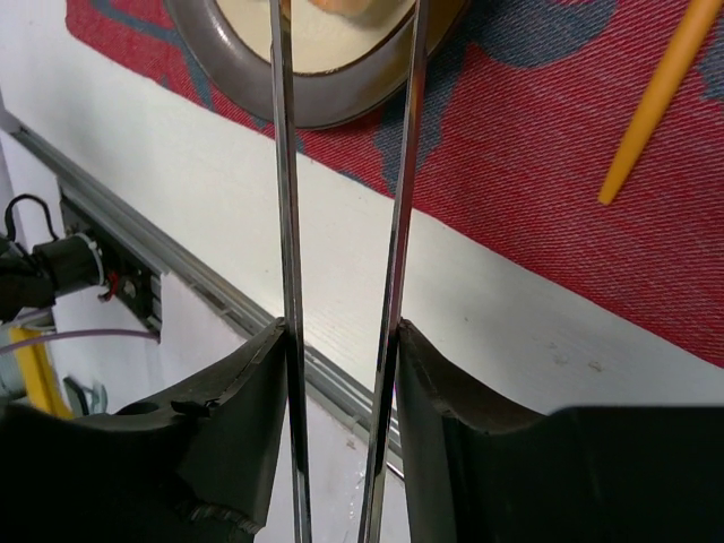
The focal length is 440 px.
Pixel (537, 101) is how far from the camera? 0.171 m.
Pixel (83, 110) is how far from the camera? 0.447 m.
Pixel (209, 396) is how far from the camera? 0.082 m.
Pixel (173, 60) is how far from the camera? 0.308 m.
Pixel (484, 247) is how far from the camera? 0.210 m.
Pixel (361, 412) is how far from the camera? 0.315 m.
